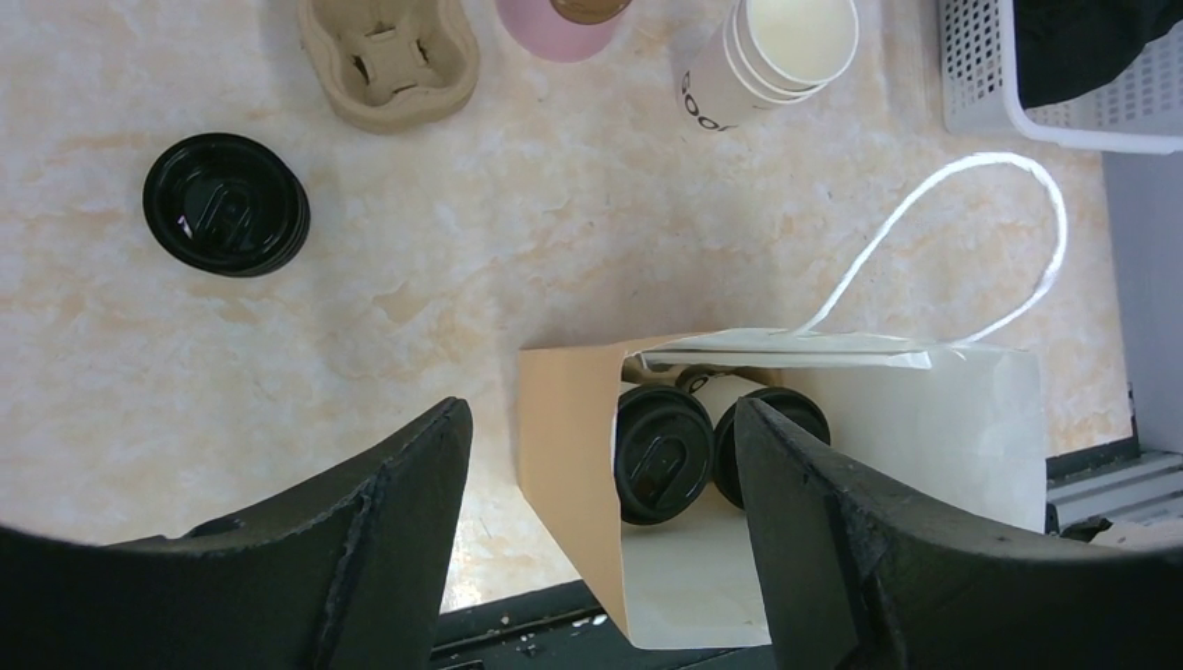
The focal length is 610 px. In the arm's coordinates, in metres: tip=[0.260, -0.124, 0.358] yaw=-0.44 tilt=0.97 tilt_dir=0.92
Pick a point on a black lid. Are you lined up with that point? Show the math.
Black lid: at (223, 191)
Going straight down, the gripper lands at: (475, 387)
Offset right in the image ≈ -0.171 m
Offset up in the image ≈ 0.131 m
Image right, in the arm's axes = (cos(yaw), sin(yaw)) = (cos(-0.44), sin(-0.44)) = (0.905, -0.426)
Image up, in the arm's axes = (-sin(yaw), cos(yaw)) = (0.426, 0.905)
Move = offset right × image right + offset up × image up = -0.171 × (0.905, -0.426) + 0.131 × (0.426, 0.905) = (-0.099, 0.191) m
Goal = tip + move = (0.260, -0.124) + (-0.099, 0.191) = (0.161, 0.067) m
Length of the move = √((-0.099)² + 0.191²) = 0.215 m
Lined up (within 0.02 m)? 0.215 ≥ 0.02, so no
